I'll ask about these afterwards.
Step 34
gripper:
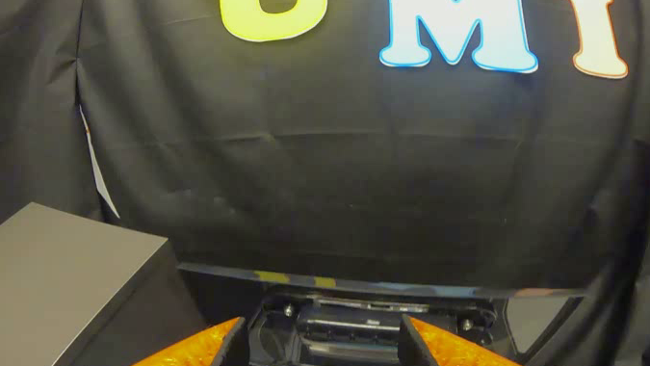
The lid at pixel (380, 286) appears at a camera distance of 9.4 inches.
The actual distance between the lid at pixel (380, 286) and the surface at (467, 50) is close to 24.2 inches.
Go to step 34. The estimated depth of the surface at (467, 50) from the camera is 23.0 inches.
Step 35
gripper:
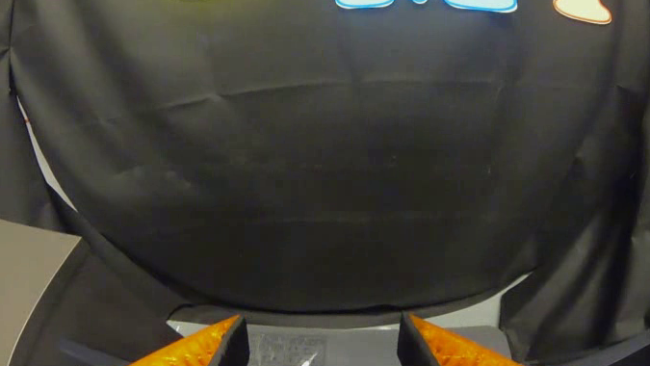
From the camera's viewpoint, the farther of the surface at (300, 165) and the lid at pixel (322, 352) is the surface at (300, 165).
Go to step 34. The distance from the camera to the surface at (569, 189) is 25.3 inches.
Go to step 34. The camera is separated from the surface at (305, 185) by 32.7 inches.
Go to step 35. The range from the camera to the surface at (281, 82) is 25.1 inches.
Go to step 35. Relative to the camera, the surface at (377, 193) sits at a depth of 29.6 inches.
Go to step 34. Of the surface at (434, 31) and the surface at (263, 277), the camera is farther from the surface at (434, 31).
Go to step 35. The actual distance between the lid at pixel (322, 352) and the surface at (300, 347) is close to 1.0 inches.
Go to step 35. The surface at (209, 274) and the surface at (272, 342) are 27.7 inches apart.
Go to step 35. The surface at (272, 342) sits 13.0 inches from the camera.
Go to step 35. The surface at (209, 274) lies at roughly 37.3 inches from the camera.
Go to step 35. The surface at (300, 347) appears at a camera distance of 12.6 inches.
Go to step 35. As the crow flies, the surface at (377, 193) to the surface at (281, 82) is 14.5 inches.
